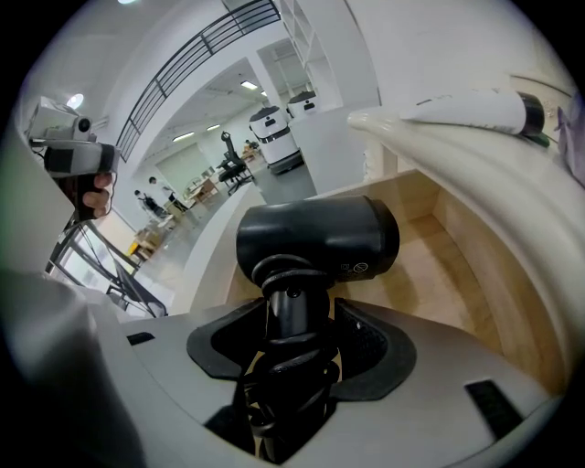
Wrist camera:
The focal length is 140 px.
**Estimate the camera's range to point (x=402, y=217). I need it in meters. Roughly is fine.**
0.16 meters, roughly.

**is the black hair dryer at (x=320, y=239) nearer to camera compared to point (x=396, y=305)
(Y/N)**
Y

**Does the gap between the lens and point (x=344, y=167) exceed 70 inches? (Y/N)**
N

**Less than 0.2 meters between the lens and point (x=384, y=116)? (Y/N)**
Y

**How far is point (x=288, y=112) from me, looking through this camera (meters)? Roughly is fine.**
Roughly 2.02 meters.

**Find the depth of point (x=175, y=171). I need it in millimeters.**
Maybe 3559 millimeters.

